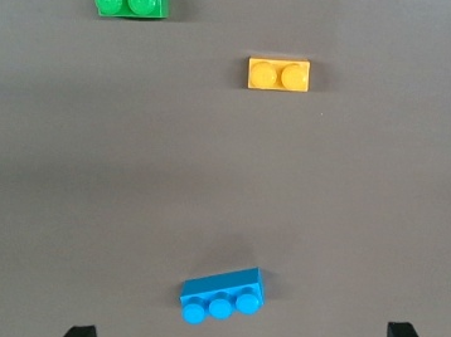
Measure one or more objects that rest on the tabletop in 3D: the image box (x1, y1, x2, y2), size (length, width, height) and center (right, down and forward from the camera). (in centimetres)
yellow toy brick: [248, 57, 310, 92]; [6.2, 3.1, 4.0]; [5.5, -10.0, 51.1] cm
blue toy brick: [180, 268, 265, 324]; [9.5, 3.7, 5.0]; [-0.2, 14.8, 58.7] cm

